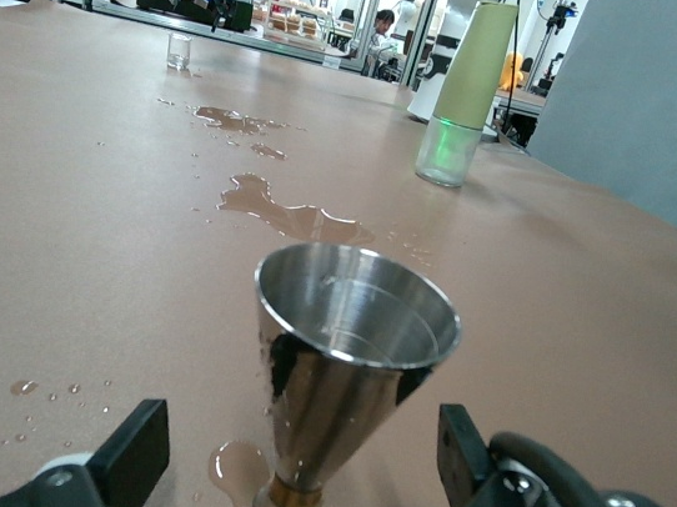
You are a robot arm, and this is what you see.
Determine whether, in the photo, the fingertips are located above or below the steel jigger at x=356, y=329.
Below

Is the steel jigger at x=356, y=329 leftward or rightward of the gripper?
Right!

